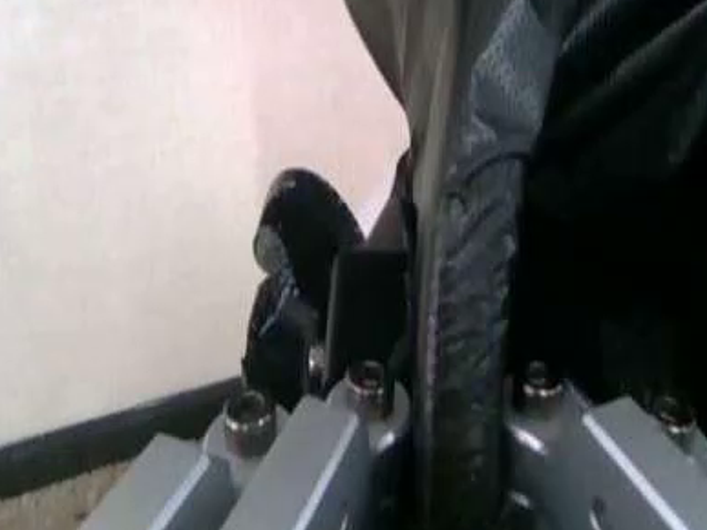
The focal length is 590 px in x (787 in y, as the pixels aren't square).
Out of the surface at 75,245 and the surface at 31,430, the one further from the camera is the surface at 31,430.
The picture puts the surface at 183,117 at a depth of 382 mm.
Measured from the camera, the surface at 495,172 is 84 mm away.
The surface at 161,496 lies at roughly 77 mm from the camera.
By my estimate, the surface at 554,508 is 90 mm from the camera.
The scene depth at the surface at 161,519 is 74 mm.
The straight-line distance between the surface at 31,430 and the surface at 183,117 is 262 mm.
